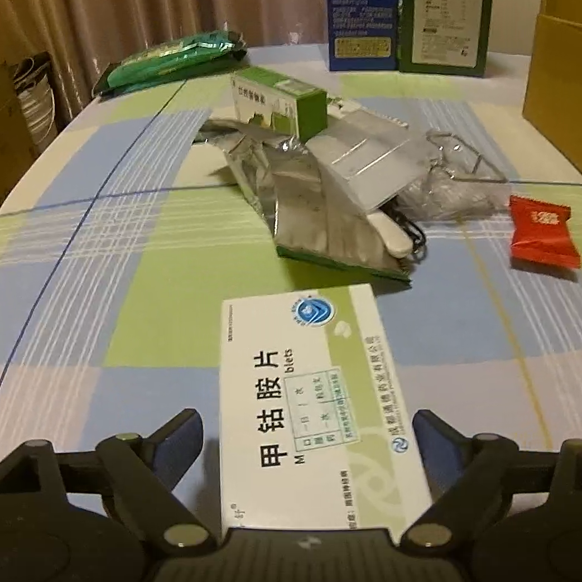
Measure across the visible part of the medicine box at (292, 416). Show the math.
Real size ≈ 6.7 cm
Edge pixels: (220, 420), (405, 411)
Apparent size = √((405 − 220)² + (420 − 411)²) = 185 px
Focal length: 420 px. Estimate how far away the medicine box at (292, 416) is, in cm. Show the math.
Depth = focal length × real size / apparent size = 420 × 6.7 / 185 = 15.2 cm
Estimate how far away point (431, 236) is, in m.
0.26
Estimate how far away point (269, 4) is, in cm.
114.0
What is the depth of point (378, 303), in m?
0.22
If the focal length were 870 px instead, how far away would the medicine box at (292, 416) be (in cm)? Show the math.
Depth = focal length × real size / apparent size = 870 × 6.7 / 185 = 31.5 cm
